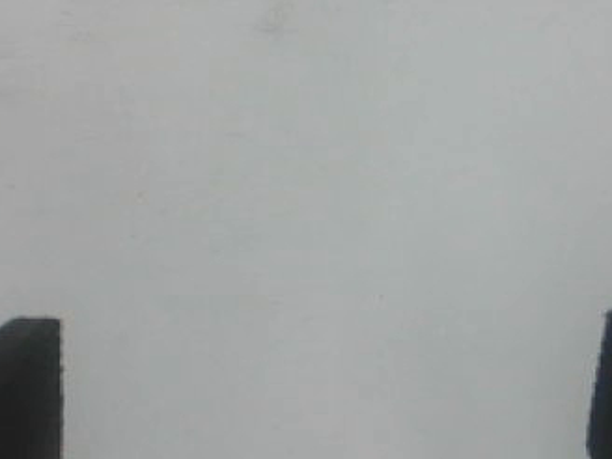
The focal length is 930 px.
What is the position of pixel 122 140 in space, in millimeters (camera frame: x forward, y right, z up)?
(454, -89, 43)

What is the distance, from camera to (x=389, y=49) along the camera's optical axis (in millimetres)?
488

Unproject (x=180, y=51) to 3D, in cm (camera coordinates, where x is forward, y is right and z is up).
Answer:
(48.8, -6.7, 9.4)

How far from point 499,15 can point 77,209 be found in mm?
248

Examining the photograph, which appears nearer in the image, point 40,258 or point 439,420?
point 439,420

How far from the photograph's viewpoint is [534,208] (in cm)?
42.9

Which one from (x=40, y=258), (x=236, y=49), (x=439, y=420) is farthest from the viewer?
(x=236, y=49)

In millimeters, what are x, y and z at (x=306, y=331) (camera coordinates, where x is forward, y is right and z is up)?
(395, 0, -42)

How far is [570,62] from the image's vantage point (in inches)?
19.01

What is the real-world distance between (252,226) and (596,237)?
0.508ft

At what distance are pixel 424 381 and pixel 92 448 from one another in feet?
0.43

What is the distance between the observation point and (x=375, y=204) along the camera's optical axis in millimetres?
431

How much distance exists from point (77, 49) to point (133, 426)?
21.4cm

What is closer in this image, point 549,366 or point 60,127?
point 549,366

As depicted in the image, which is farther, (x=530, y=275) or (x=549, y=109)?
(x=549, y=109)

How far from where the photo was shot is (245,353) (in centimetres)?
38.9

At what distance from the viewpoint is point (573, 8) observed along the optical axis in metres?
0.51

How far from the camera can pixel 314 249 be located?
1.369 ft

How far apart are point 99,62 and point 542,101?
0.754 feet

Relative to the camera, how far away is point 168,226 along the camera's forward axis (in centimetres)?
42.5

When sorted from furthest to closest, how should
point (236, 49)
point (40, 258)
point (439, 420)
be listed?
point (236, 49) → point (40, 258) → point (439, 420)

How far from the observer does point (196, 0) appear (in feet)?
1.68

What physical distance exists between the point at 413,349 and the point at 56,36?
0.26 meters
